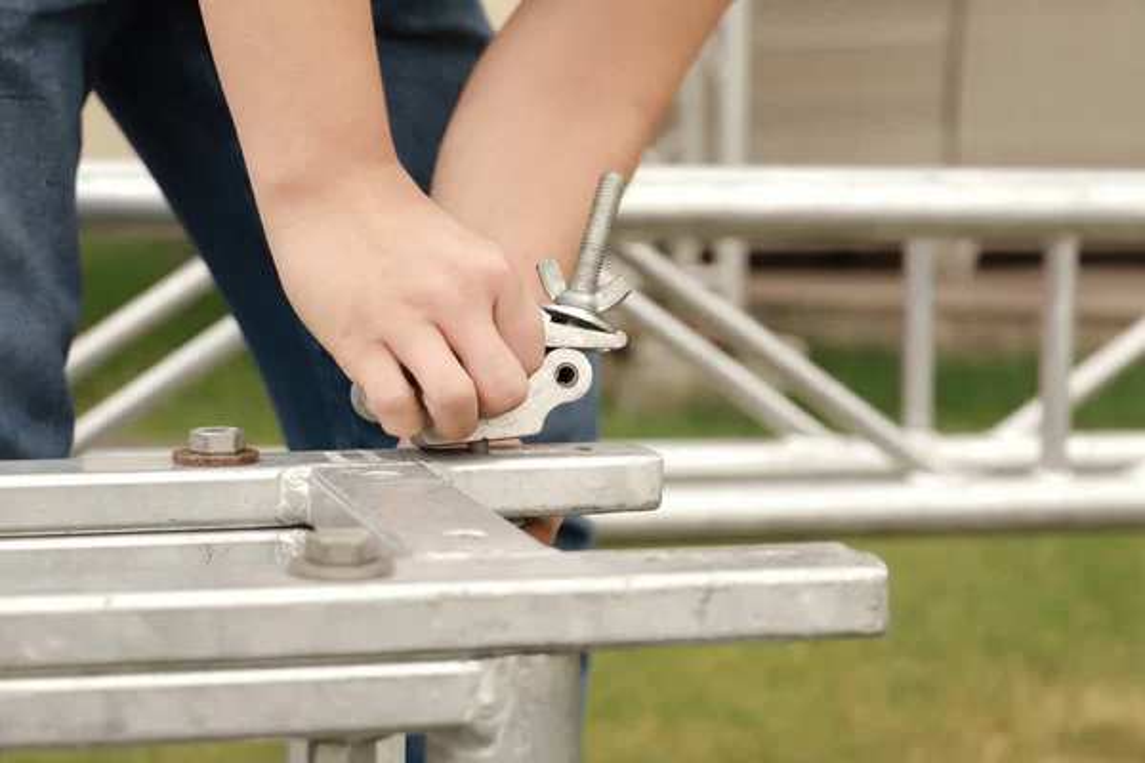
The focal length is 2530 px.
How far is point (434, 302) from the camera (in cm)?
93.9
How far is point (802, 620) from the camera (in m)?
0.758
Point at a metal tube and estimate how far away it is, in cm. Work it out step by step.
Location: (781, 357)
Edge pixels: (624, 247), (941, 468)
Size in the image = √((941 - 624)² + (468 - 247)²) = 386 px
Real size ≈ 30.9 cm
Distance from the camera = focal length × real size / size in the image = 2530 × 30.9 / 386 = 202.5 cm
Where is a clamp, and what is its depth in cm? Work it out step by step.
Location: (560, 334)
Edge pixels: (472, 449), (624, 180)
Size in the image = √((624 - 472)² + (449 - 180)²) = 309 px
Real size ≈ 12.4 cm
Distance from the camera = focal length × real size / size in the image = 2530 × 12.4 / 309 = 101.5 cm
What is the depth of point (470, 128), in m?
1.135
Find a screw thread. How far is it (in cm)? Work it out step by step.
Location: (598, 233)
Edge pixels: (582, 292), (615, 172)
Size in the image = √((615 - 582)² + (292 - 172)²) = 124 px
Real size ≈ 5.1 cm
Distance from the camera = focal length × real size / size in the image = 2530 × 5.1 / 124 = 104.1 cm
